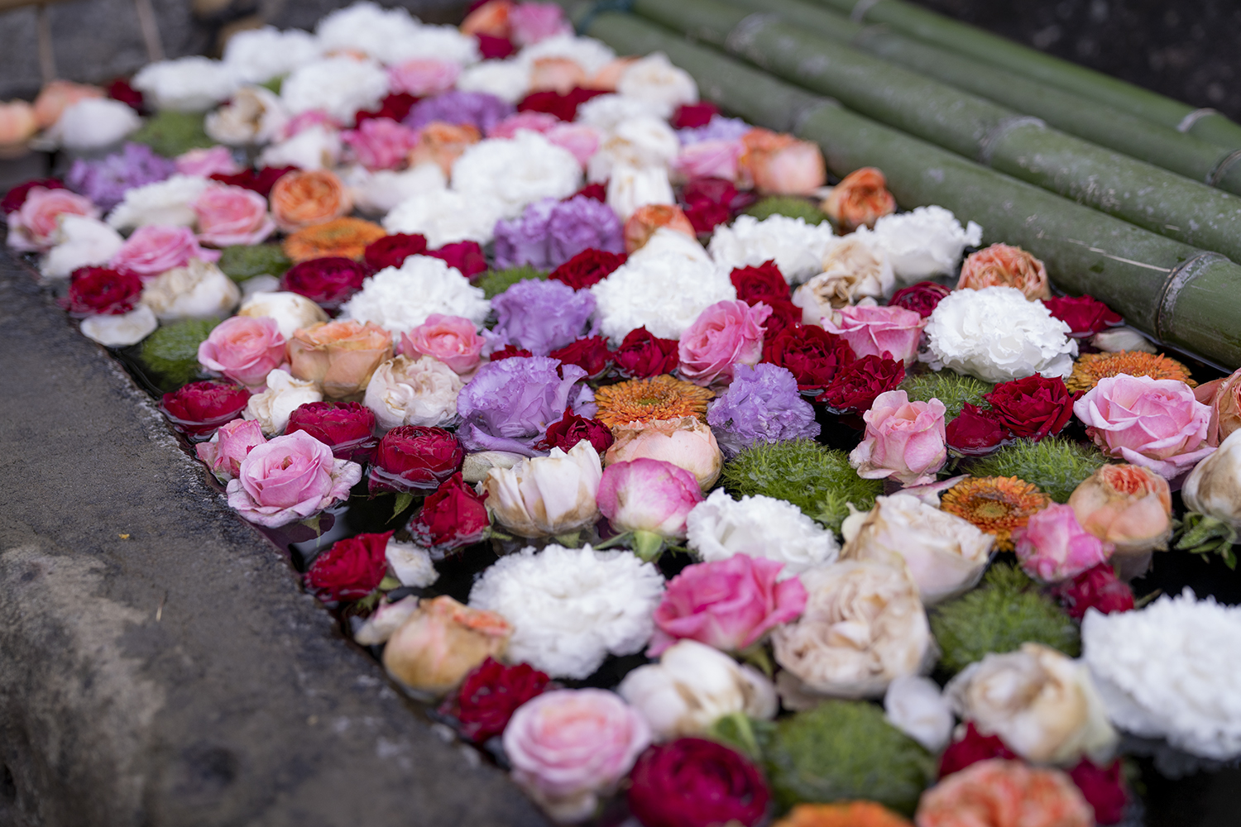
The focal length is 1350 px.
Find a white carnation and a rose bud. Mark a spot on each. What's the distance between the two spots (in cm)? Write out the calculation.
White carnation: pixel (571, 605), depth ≈ 52.4 cm
Rose bud: pixel (443, 645), depth ≈ 51.2 cm
Difference in the image plane ≈ 5.0 cm
Depth difference = 52.4 - 51.2 = 1.2 cm
Straight-line distance = sqrt(difference in the image plane^2 + depth difference^2) = sqrt(5.0^2 + 1.2^2) = 5.1 cm
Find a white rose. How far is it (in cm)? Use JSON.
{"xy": [1035, 705], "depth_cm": 46.7}
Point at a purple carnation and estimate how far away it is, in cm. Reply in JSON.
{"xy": [518, 403], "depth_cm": 62.9}
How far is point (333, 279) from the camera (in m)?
0.774
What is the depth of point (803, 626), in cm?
50.7
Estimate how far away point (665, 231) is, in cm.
76.7
